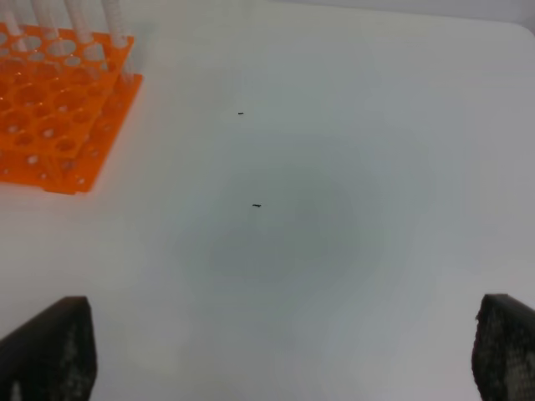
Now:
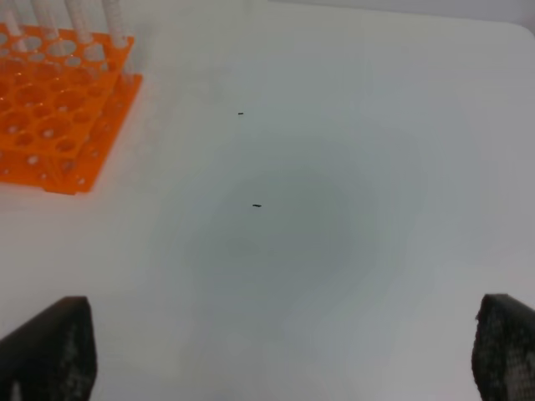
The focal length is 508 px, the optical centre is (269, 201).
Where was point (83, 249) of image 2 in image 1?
[82, 249]
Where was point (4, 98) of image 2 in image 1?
[4, 97]
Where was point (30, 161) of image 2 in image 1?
[30, 161]
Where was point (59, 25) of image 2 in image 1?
[59, 25]
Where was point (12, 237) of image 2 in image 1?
[12, 237]
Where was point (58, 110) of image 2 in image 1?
[58, 110]
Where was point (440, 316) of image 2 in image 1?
[439, 316]
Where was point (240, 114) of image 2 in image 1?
[240, 113]
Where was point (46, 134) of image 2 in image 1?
[46, 133]
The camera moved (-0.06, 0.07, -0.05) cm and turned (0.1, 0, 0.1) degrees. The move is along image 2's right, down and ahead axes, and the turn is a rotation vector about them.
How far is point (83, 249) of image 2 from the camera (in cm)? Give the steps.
Match in image 1: (82, 249)
Lens distortion: small
Corrected for the turn = (82, 249) rotated by (-0.1, 0, -0.1) degrees = (82, 250)
Disparity in x = 82 - 83 = -1 px, too small to triangulate
Estimated depth ~ 43.3 cm
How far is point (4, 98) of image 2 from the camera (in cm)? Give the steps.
Match in image 1: (4, 97)
Lens distortion: small
Corrected for the turn = (4, 97) rotated by (-0.1, 0, -0.1) degrees = (4, 98)
Disparity in x = 4 - 4 = 0 px, too small to triangulate
Estimated depth ~ 45.9 cm
